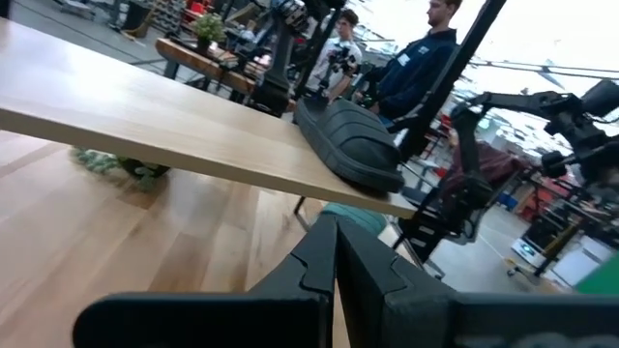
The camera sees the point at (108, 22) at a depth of 353 cm.
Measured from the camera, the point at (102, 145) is 19 cm away.
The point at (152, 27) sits 351 cm from the camera.
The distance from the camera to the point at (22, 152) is 35 cm.
